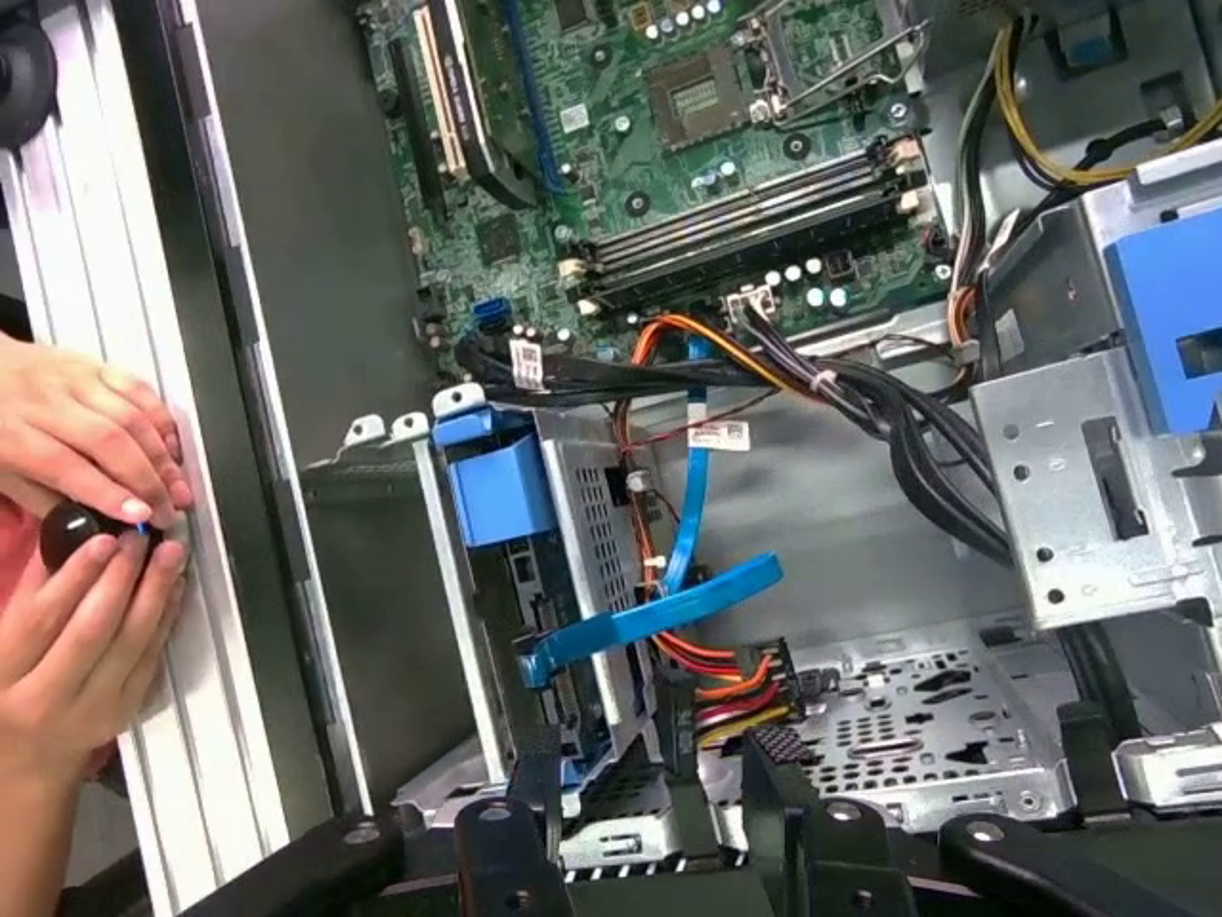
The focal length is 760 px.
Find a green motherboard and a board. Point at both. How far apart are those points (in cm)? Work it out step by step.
Green motherboard: pixel (646, 90), depth ≈ 35.5 cm
Board: pixel (596, 67), depth ≈ 36.3 cm
Gap in the image plane ≈ 2.8 cm
Depth gap = 36.3 - 35.5 = 0.8 cm
Distance = √(gap in the image plane² + depth gap²) = √(2.8² + 0.8²) = 2.9 cm
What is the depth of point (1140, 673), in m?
0.21
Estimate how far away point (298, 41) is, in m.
0.33
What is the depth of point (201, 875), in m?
0.46
